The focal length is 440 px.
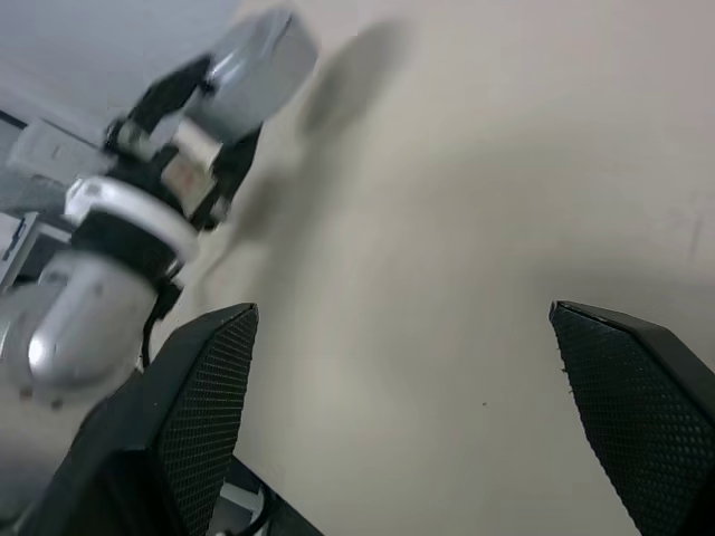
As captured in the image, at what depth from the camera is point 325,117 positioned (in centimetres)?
32.5

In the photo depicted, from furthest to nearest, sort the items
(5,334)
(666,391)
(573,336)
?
(5,334), (573,336), (666,391)

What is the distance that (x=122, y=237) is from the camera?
0.708 ft

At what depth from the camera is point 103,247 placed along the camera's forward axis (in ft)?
0.698

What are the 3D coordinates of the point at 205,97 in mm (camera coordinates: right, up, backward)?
(-86, 95, -241)

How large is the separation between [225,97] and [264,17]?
0.051m

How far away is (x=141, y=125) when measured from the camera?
22.6 centimetres

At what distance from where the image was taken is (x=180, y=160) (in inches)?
9.18

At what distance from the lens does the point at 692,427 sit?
0.060 metres

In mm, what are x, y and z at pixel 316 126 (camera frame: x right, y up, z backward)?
(-32, 107, -330)

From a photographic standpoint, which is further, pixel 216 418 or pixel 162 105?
pixel 162 105

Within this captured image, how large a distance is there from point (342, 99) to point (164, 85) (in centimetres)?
12.5

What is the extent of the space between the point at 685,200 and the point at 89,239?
24.5 centimetres

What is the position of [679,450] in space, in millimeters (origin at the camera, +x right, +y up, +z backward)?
(45, -26, -62)

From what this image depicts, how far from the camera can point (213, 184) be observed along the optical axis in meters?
0.253

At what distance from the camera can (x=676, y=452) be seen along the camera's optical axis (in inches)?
2.45

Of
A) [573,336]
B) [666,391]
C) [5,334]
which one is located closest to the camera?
[666,391]

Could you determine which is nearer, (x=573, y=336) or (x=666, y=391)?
(x=666, y=391)

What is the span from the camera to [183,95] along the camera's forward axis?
23.8 centimetres

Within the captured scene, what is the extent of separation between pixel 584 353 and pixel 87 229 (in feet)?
0.733

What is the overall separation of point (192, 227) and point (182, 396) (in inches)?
7.59

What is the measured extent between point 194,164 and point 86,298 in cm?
9.0
